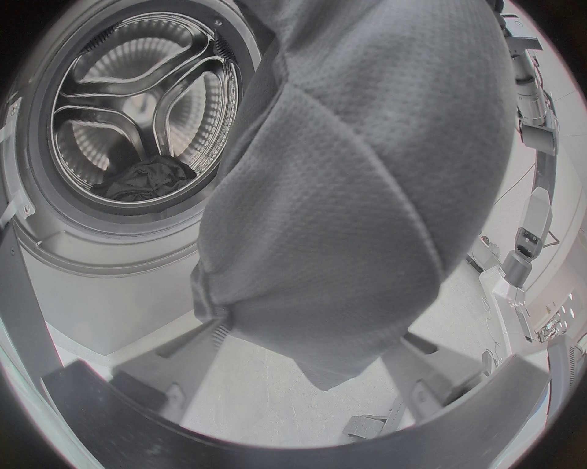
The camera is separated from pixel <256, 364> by 0.34 m.
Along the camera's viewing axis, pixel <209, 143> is 0.44 m out.
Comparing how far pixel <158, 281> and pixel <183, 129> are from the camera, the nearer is pixel <158, 281>.
